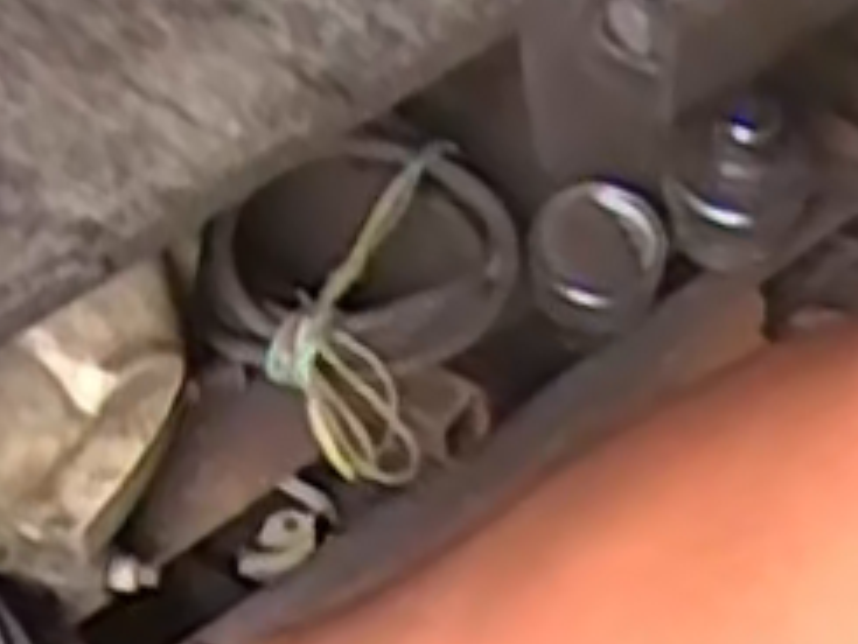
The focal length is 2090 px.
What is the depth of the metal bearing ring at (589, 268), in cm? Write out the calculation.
Opposite edges: (596, 178), (596, 338)
Actual size ~ 6.0 cm
Size in pixels = 338 - 178 = 160 px
Depth = focal length * actual size / size in pixels = 2090 * 6.0 / 160 = 78.4 cm
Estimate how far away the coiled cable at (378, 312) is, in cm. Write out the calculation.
Opposite edges: (365, 131), (365, 488)
Actual size ~ 12.9 cm
Size in pixels = 488 - 131 = 357 px
Depth = focal length * actual size / size in pixels = 2090 * 12.9 / 357 = 75.5 cm
